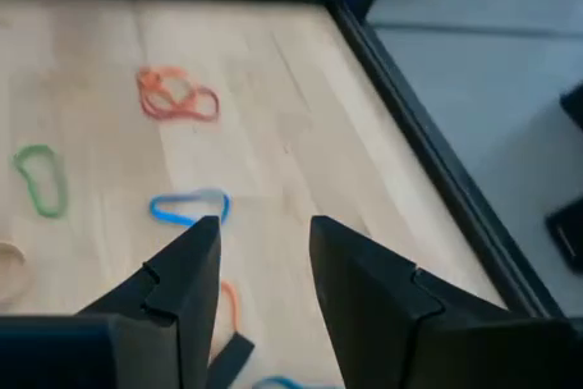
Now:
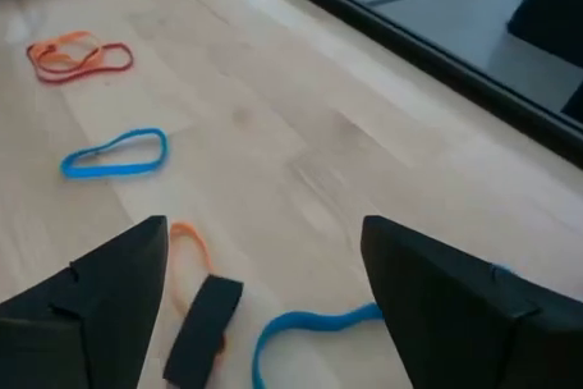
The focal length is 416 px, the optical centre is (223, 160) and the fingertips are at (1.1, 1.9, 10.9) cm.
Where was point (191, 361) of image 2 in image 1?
out of view
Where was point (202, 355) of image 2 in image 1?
out of view
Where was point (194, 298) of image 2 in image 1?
[222, 349]
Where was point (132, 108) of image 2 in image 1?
[209, 164]
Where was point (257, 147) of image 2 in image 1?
[292, 232]
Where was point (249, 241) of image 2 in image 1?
[267, 312]
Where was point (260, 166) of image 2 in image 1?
[289, 250]
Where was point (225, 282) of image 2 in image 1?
[243, 341]
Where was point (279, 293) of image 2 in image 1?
[276, 359]
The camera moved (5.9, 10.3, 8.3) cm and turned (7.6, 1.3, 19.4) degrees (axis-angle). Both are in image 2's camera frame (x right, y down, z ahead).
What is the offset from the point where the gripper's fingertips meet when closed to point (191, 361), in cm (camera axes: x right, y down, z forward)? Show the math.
In image 1: out of view, so can't triangulate
Depth by eye ≈ 18.0 cm
Right of the camera = (x − centre x) × depth ÷ focal length = (191 − 223) × 18.0 ÷ 416 = -1.4 cm
Down from the camera = (y − centre y) × depth ÷ focal length = (361 − 160) × 18.0 ÷ 416 = 8.7 cm
Offset = (right, down, depth) − fingertips = (-1.4, 8.7, 18.0) − (1.1, 1.9, 10.9) = (-2.5, 6.8, 7.1) cm
Would the fingertips close on that exact spot? no
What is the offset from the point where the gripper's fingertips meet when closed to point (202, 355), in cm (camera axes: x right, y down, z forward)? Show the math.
In image 1: out of view, so can't triangulate
Depth by eye ≈ 18.0 cm
Right of the camera = (x − centre x) × depth ÷ focal length = (202 − 223) × 18.0 ÷ 416 = -0.9 cm
Down from the camera = (y − centre y) × depth ÷ focal length = (355 − 160) × 18.0 ÷ 416 = 8.4 cm
Offset = (right, down, depth) − fingertips = (-0.9, 8.4, 18.0) − (1.1, 1.9, 10.9) = (-2.0, 6.5, 7.1) cm
Would the fingertips close on that exact spot? no
